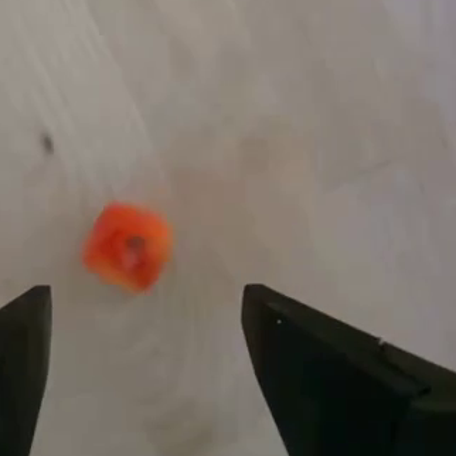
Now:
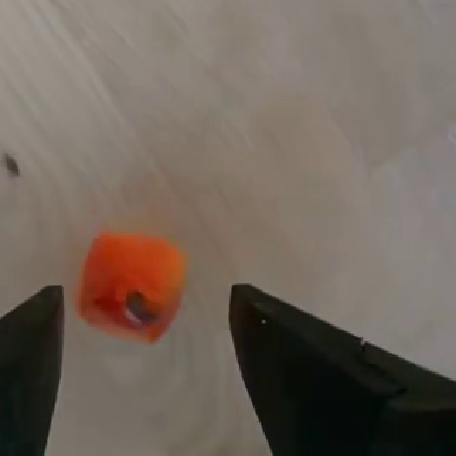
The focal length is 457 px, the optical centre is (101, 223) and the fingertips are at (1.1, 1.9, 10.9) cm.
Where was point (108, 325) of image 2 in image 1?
[106, 269]
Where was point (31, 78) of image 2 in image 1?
[74, 80]
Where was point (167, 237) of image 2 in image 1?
[161, 213]
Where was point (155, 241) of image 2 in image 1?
[151, 213]
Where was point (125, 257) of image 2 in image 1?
[127, 216]
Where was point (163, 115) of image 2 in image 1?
[170, 122]
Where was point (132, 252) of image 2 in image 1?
[132, 214]
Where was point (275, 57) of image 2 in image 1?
[261, 91]
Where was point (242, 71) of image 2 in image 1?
[235, 98]
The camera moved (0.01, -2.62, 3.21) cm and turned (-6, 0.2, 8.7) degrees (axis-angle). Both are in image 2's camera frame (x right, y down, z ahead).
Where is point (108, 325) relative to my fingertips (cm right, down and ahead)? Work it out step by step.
Match in image 1: (106, 269)
Lens distortion: small
Corrected for the turn = (106, 269) rotated by (6, -0.2, -8.7) degrees = (108, 220)
Disparity in y = 220 - 325 = -105 px
Pixels from centre = 220 - 223 = -3 px
Depth = (focal length * move down - pixels from centre * move ahead) / disparity = (457 * (-2.62) - (-3) * 3.21) / (-105) = (-1197.34 - (-9.63)) / (-105) = -1187.71 / (-105) = 11.3 cm
Right of the camera = (x - centre x) * depth / focal length = (108 - 101) * 11.3 / 457 = 0.2 cm
Down from the camera = (y - centre y) * depth / focal length = (325 - 223) * 11.3 / 457 = 2.5 cm
From the fingertips = (right, down, depth) - fingertips = (0.2, 2.5, 11.3) - (1.1, 1.9, 10.9) = (-0.9, 0.6, 0.4) cm
Would the fingertips close on that exact spot? yes
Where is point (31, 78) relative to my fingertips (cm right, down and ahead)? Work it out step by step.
Match in image 1: (74, 80)
Lens distortion: small
Corrected for the turn = (74, 80) rotated by (6, -0.2, -8.7) degrees = (45, 32)
Disparity in y = 32 - 78 = -46 px
Pixels from centre = 32 - 223 = -191 px
Depth = (focal length * move down - pixels from centre * move ahead) / disparity = (457 * (-2.62) - (-191) * 3.21) / (-46) = (-1197.34 - (-613.11)) / (-46) = -584.23 / (-46) = 12.7 cm
Right of the camera = (x - centre x) * depth / focal length = (31 - 101) * 12.7 / 457 = -1.9 cm
Down from the camera = (y - centre y) * depth / focal length = (78 - 223) * 12.7 / 457 = -4.0 cm
From the fingertips = (right, down, depth) - fingertips = (-1.9, -4.0, 12.7) - (1.1, 1.9, 10.9) = (-3.0, -5.9, 1.8) cm
Would the fingertips close on that exact spot? no
